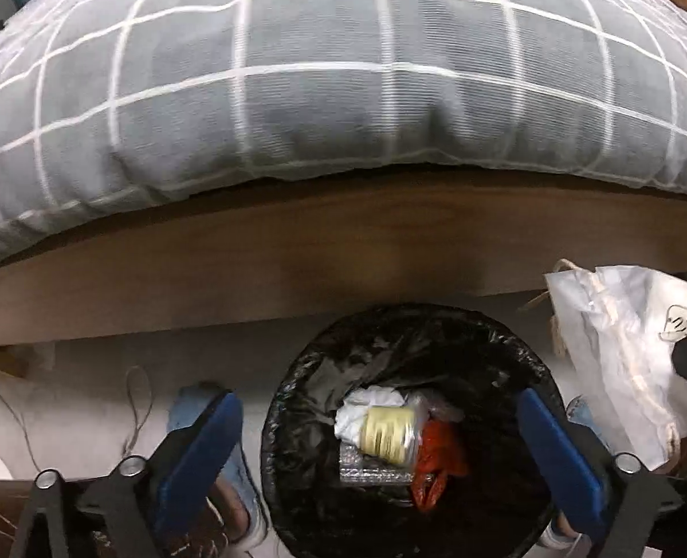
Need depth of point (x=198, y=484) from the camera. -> 77 millimetres
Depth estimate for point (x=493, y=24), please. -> 94 millimetres
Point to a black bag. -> (x=525, y=364)
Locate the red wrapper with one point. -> (x=435, y=466)
